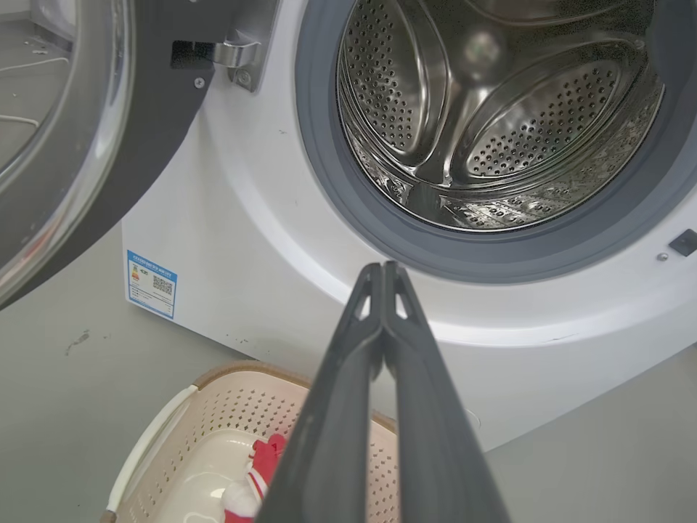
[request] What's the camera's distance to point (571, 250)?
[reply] ~330 millimetres
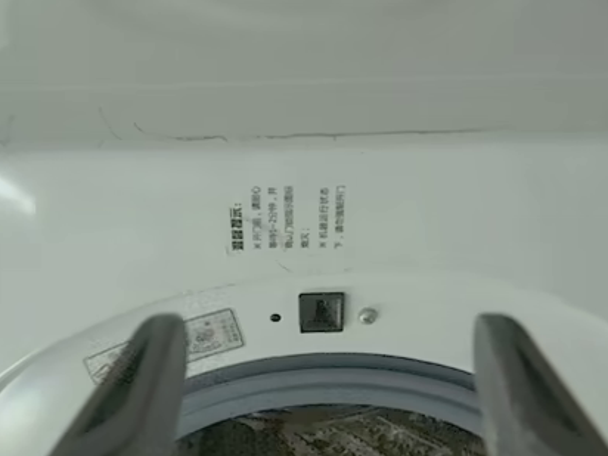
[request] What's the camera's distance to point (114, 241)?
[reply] ~306 millimetres
